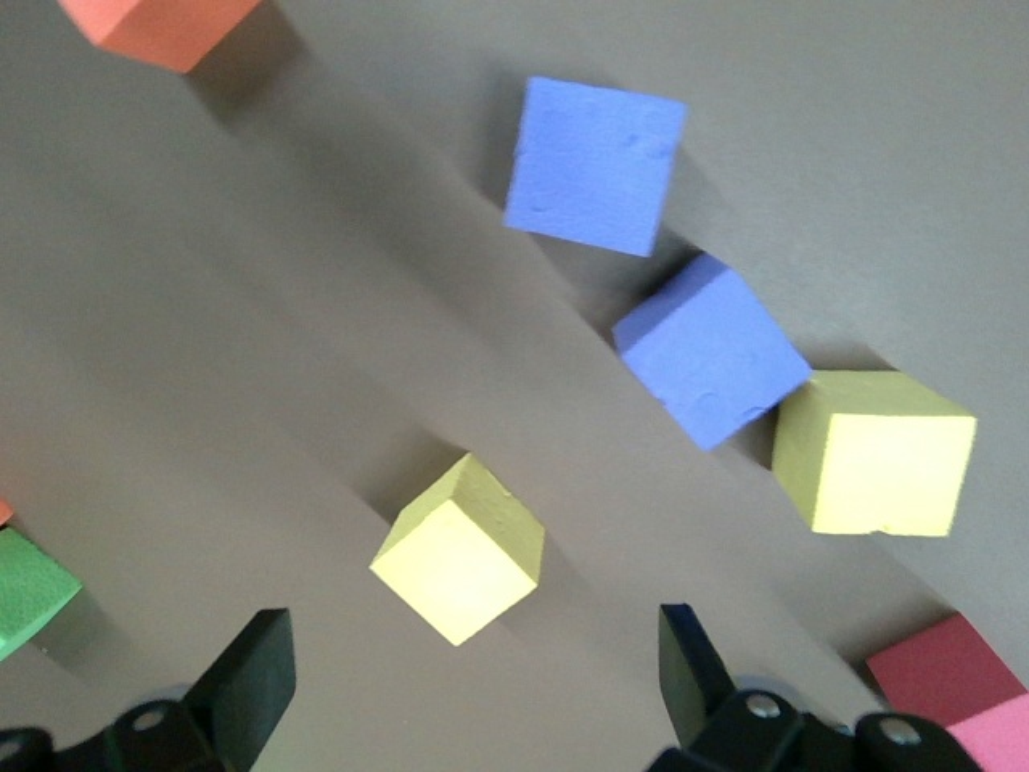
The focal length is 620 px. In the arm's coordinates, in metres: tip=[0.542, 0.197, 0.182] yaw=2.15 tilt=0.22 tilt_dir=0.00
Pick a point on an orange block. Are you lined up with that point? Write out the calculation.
Orange block: at (166, 32)
Going straight down, the gripper lands at: (536, 397)
Offset right in the picture ≈ -0.159 m
Offset up in the picture ≈ 0.176 m
Picture right, in the arm's axes = (cos(yaw), sin(yaw)) = (cos(2.15), sin(2.15)) = (-0.547, 0.837)
Picture up, in the arm's axes = (-sin(yaw), cos(yaw)) = (-0.837, -0.547)
Move = offset right × picture right + offset up × picture up = -0.159 × (-0.547, 0.837) + 0.176 × (-0.837, -0.547) = (-0.060, -0.229) m
Target = tip + move = (0.542, 0.197) + (-0.060, -0.229) = (0.482, -0.032) m
Distance to move = √((-0.060)² + (-0.229)²) = 0.237 m
Lined up (within 0.02 m)? 0.237 ≥ 0.02, so no
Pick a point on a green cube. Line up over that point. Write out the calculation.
Green cube: at (37, 587)
Going straight down, the gripper lands at: (536, 397)
Offset right in the picture ≈ -0.315 m
Offset up in the picture ≈ -0.129 m
Picture right, in the arm's axes = (cos(yaw), sin(yaw)) = (cos(2.15), sin(2.15)) = (-0.547, 0.837)
Picture up, in the arm's axes = (-sin(yaw), cos(yaw)) = (-0.837, -0.547)
Move = offset right × picture right + offset up × picture up = -0.315 × (-0.547, 0.837) + (-0.129) × (-0.837, -0.547) = (0.280, -0.193) m
Target = tip + move = (0.542, 0.197) + (0.280, -0.193) = (0.822, 0.004) m
Distance to move = √(0.280² + (-0.193)²) = 0.340 m
Lined up before the move (within 0.02 m)? 0.340 ≥ 0.02, so no
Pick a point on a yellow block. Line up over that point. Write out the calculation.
Yellow block: at (462, 550)
Going straight down, the gripper lands at: (536, 397)
Offset right in the picture ≈ -0.031 m
Offset up in the picture ≈ -0.060 m
Picture right, in the arm's axes = (cos(yaw), sin(yaw)) = (cos(2.15), sin(2.15)) = (-0.547, 0.837)
Picture up, in the arm's axes = (-sin(yaw), cos(yaw)) = (-0.837, -0.547)
Move = offset right × picture right + offset up × picture up = -0.031 × (-0.547, 0.837) + (-0.060) × (-0.837, -0.547) = (0.067, 0.007) m
Target = tip + move = (0.542, 0.197) + (0.067, 0.007) = (0.609, 0.204) m
Distance to move = √(0.067² + 0.007²) = 0.067 m
Lined up before the move (within 0.02 m)? 0.067 ≥ 0.02, so no
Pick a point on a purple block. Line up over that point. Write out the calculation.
Purple block: at (701, 344)
Going straight down, the gripper lands at: (536, 397)
Offset right in the picture ≈ 0.075 m
Offset up in the picture ≈ 0.045 m
Picture right, in the arm's axes = (cos(yaw), sin(yaw)) = (cos(2.15), sin(2.15)) = (-0.547, 0.837)
Picture up, in the arm's axes = (-sin(yaw), cos(yaw)) = (-0.837, -0.547)
Move = offset right × picture right + offset up × picture up = 0.075 × (-0.547, 0.837) + 0.045 × (-0.837, -0.547) = (-0.079, 0.038) m
Target = tip + move = (0.542, 0.197) + (-0.079, 0.038) = (0.463, 0.235) m
Distance to move = √((-0.079)² + 0.038²) = 0.088 m
Lined up before the move (within 0.02 m)? 0.088 ≥ 0.02, so no
